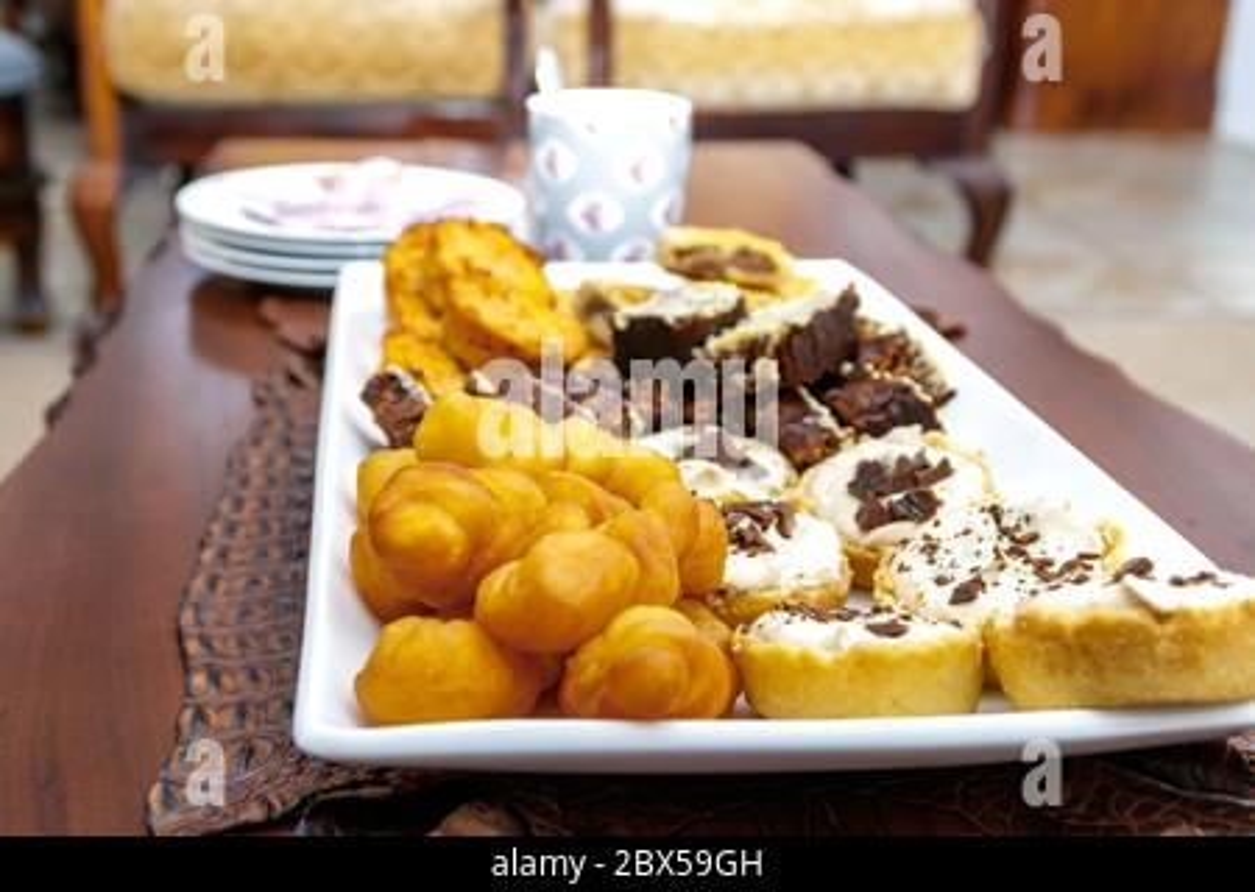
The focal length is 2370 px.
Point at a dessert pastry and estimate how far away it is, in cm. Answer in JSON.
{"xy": [857, 664], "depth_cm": 74.1}
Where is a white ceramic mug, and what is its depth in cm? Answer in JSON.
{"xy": [606, 171], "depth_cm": 119.9}
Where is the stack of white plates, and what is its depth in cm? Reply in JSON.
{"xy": [324, 216], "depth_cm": 122.9}
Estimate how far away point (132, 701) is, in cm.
79.3
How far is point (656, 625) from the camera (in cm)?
73.0
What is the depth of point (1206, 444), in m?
1.007
